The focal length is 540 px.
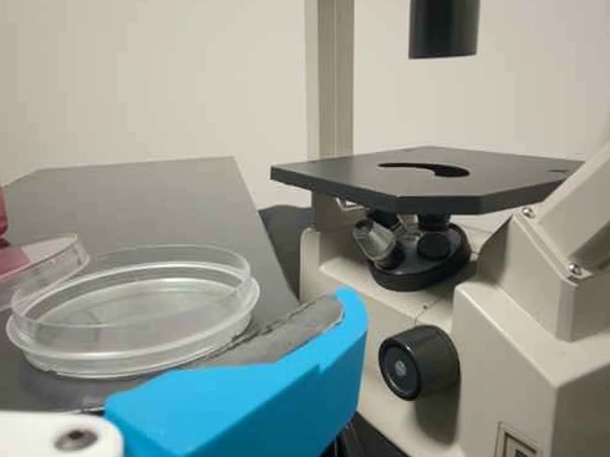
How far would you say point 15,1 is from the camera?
856mm

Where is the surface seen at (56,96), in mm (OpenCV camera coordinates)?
(-417, -222, 902)

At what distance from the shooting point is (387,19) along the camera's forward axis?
29.89 inches

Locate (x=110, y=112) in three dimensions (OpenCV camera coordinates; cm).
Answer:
(-32.8, -19.5, 90.6)

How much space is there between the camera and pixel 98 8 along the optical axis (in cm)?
85.5

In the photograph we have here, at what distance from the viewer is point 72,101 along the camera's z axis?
903mm

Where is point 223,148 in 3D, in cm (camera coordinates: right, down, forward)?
(-13.8, -13.4, 90.8)

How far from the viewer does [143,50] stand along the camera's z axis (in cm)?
87.3

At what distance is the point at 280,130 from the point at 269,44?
0.439ft

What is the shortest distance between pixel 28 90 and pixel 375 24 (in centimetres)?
58.0

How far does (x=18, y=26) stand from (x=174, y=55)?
25.7 centimetres

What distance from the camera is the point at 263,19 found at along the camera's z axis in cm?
85.1

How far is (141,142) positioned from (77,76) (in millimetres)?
145

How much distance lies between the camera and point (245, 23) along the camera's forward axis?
853mm

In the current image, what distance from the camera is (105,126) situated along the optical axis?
91.1 cm

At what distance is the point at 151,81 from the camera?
887 mm

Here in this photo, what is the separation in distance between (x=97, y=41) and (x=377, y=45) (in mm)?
449

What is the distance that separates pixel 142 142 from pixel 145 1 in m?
0.22
